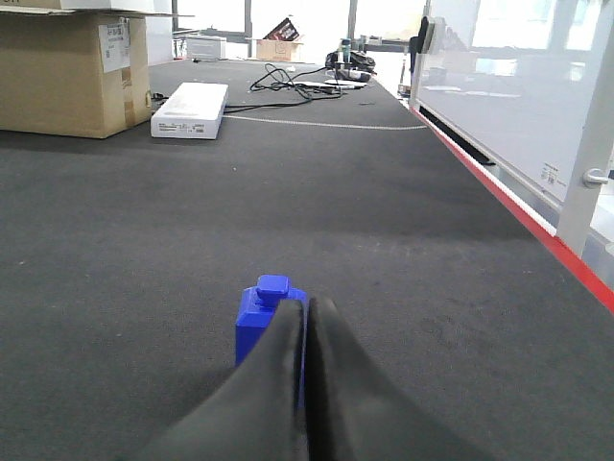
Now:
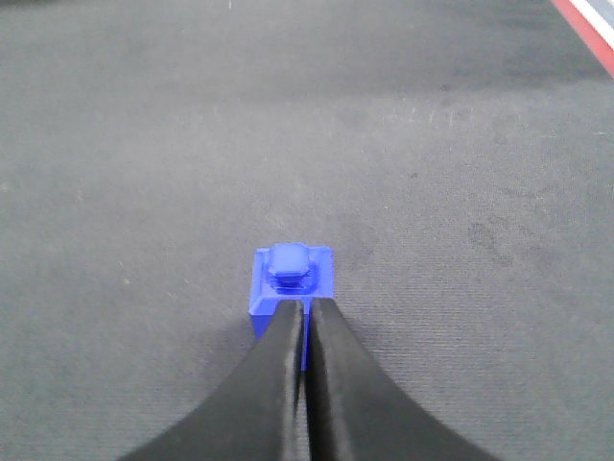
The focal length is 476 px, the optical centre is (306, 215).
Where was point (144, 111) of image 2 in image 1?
[153, 225]
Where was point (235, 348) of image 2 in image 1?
[211, 388]
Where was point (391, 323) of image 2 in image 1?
hidden
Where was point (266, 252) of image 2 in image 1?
[253, 289]
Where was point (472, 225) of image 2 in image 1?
[424, 320]
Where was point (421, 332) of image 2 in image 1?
hidden
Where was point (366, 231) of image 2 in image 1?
hidden
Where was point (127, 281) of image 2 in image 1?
[119, 335]
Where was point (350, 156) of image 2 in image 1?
[324, 267]
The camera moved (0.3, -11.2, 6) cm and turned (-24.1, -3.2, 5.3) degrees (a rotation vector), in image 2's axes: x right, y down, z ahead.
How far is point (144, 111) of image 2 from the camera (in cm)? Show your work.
In image 1: (153, 225)
Lens distortion: small
With the camera's turn undone = (153, 225) rotated by (24.1, 3.2, -5.3) degrees = (163, 30)
Parallax in y = 30 - 111 = -81 px
Pixels from centre = 30 - 215 = -185 px
Depth = (focal length · move down - pixels from centre · move ahead) / parallax = (476 · (-11.2) - (-185) · 6) / (-81) = (-5331.2 - (-1110)) / (-81) = -4221.2 / (-81) = 52.1 cm
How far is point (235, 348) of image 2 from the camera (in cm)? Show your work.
In image 1: (211, 388)
Lens distortion: small
With the camera's turn undone = (211, 388) rotated by (24.1, 3.2, -5.3) degrees = (250, 187)
Parallax in y = 187 - 348 = -161 px
Pixels from centre = 187 - 215 = -28 px
Depth = (focal length · move down - pixels from centre · move ahead) / parallax = (476 · (-11.2) - (-28) · 6) / (-161) = (-5331.2 - (-168)) / (-161) = -5163.2 / (-161) = 32.1 cm
